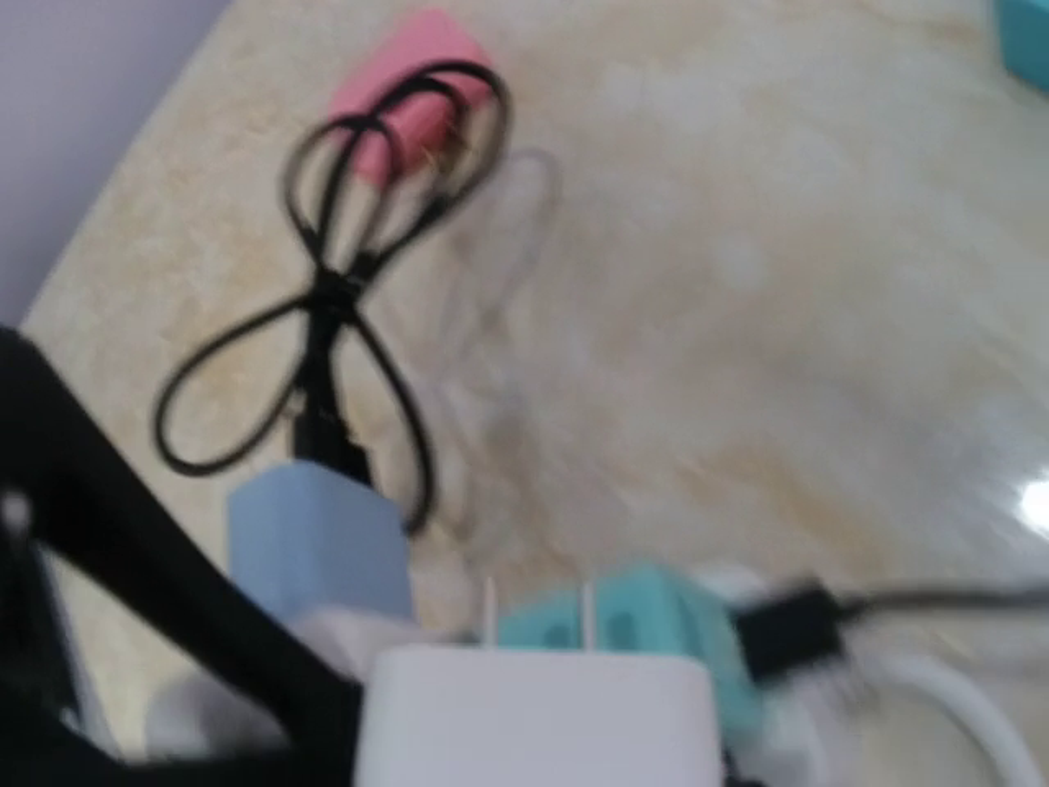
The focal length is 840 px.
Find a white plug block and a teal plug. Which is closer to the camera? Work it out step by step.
White plug block: pixel (456, 717), depth ≈ 8.5 cm
Teal plug: pixel (649, 610), depth ≈ 11.7 cm
Comparison: 8.5 < 11.7
Closer: white plug block
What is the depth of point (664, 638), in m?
0.113
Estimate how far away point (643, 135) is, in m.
0.243
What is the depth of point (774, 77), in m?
0.222
